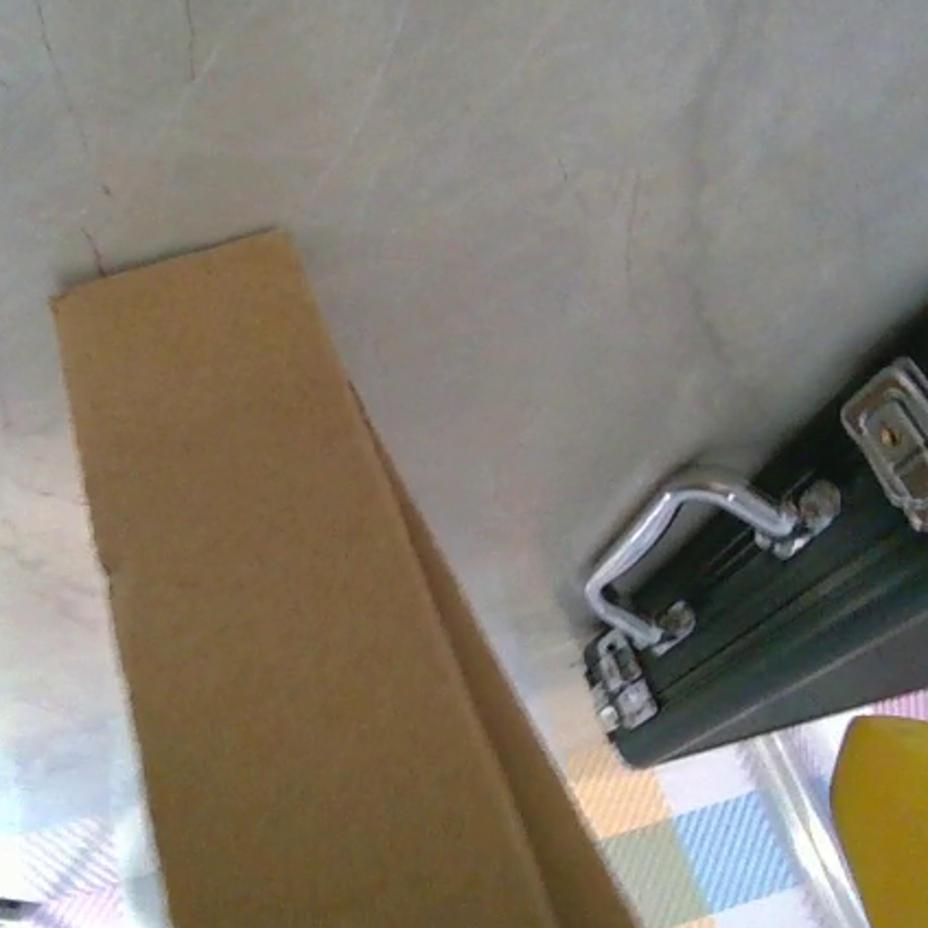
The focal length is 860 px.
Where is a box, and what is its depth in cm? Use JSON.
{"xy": [357, 797], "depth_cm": 9.7}
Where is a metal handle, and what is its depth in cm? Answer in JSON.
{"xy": [699, 484], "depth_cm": 27.1}
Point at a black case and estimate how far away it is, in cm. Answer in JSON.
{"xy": [883, 609], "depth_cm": 25.3}
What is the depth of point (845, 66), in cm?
14.8
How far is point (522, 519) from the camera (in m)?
0.282
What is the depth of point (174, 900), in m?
0.093
